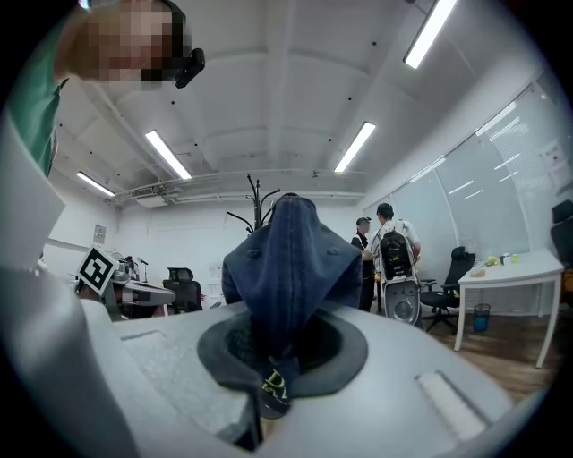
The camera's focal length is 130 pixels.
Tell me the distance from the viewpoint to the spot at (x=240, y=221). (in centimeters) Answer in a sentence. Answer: The spot at (x=240, y=221) appears at a camera distance of 355.9 centimeters.
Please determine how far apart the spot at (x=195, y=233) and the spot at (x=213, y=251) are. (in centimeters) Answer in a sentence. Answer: The distance from the spot at (x=195, y=233) to the spot at (x=213, y=251) is 75.2 centimeters.
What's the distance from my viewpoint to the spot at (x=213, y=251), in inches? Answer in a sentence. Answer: The spot at (x=213, y=251) is at a depth of 127.7 inches.
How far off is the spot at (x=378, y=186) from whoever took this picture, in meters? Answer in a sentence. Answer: The depth of the spot at (x=378, y=186) is 3.122 meters.
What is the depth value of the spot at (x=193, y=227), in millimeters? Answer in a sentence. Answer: The spot at (x=193, y=227) lies at roughly 3337 millimeters from the camera.
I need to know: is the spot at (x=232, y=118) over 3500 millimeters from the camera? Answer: No.
